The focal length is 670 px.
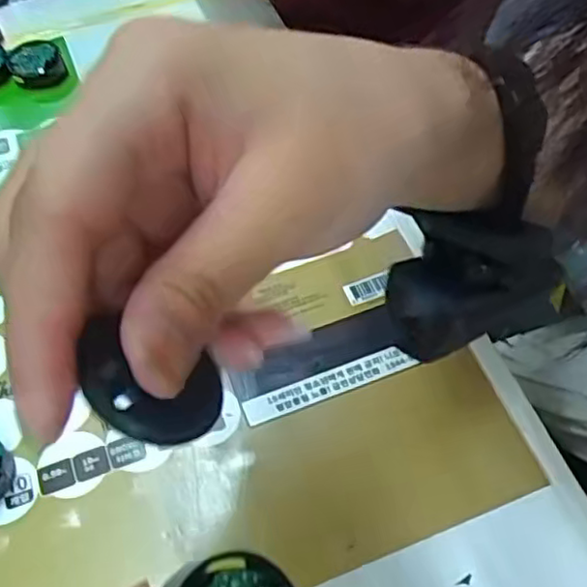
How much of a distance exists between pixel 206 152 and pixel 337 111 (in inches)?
1.12

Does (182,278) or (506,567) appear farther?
(506,567)

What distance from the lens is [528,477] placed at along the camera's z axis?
0.266 m

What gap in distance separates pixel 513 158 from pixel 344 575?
0.156 m

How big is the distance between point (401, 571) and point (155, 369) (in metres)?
0.165

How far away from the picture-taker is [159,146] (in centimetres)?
12.6

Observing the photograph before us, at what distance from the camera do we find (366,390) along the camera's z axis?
0.281 meters

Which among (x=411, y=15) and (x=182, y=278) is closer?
(x=182, y=278)

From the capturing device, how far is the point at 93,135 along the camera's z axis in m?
0.119

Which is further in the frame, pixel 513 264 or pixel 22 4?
pixel 22 4

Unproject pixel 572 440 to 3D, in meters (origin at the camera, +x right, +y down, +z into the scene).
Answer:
(0.135, 0.071, 0.316)

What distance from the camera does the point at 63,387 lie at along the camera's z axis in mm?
112

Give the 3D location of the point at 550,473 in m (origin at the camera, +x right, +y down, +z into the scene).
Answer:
(0.102, 0.072, 0.259)

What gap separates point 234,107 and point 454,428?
191 millimetres

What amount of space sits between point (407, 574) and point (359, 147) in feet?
0.543

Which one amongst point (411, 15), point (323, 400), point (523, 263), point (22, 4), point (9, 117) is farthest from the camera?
point (411, 15)

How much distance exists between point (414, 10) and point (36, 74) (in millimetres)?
311

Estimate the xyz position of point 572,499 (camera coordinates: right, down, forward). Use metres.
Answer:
(0.107, 0.079, 0.250)

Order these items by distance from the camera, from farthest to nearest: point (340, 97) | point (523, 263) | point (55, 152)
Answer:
point (523, 263) > point (340, 97) > point (55, 152)

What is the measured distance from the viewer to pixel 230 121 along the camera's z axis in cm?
13.0

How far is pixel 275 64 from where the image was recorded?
0.437 ft

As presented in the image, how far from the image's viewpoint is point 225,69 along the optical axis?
0.422 ft

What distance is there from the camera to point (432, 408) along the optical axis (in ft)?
0.919
